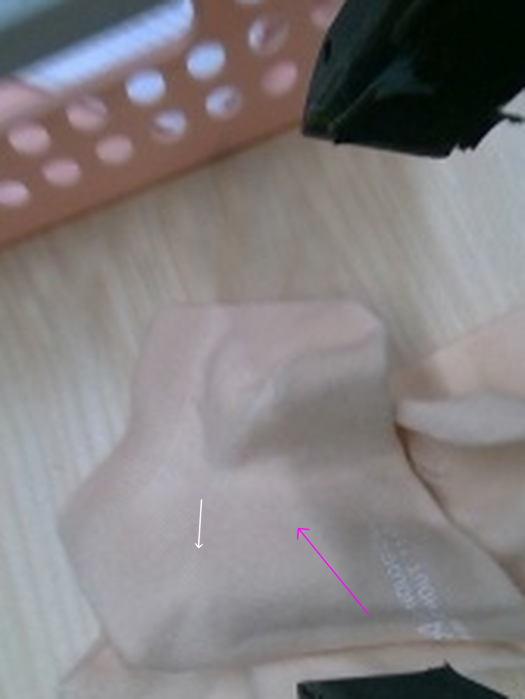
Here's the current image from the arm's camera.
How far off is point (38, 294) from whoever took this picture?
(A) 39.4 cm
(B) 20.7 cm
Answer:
B
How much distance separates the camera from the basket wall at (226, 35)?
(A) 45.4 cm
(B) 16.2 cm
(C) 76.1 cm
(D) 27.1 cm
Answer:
B
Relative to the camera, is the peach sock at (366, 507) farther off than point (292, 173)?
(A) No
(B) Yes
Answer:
A
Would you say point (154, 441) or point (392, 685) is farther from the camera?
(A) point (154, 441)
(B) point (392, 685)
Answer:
A
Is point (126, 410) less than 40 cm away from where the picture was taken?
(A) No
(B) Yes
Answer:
B
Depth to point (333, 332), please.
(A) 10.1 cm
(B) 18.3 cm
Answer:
B
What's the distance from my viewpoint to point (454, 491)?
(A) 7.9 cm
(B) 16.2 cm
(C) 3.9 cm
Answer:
B
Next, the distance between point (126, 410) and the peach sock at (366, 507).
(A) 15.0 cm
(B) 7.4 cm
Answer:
B
